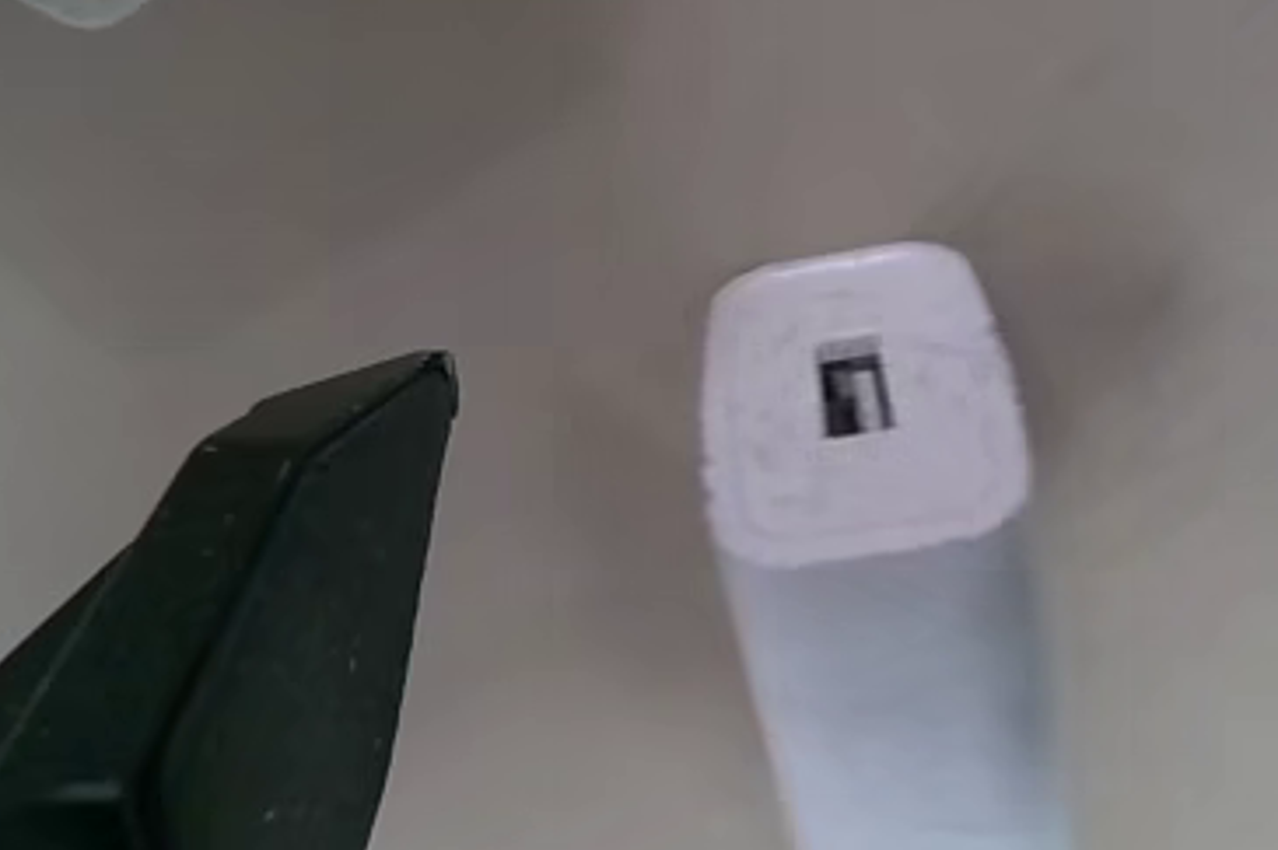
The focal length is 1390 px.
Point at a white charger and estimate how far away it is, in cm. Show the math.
Location: (859, 404)
Edges: (740, 632), (1030, 584)
Apparent size = √((1030 - 740)² + (632 - 584)²) = 294 px
Real size ≈ 2.1 cm
Depth = focal length × real size / apparent size = 1390 × 2.1 / 294 = 9.9 cm
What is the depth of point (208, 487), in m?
0.073
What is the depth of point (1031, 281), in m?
0.119
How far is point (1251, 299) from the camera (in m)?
0.120
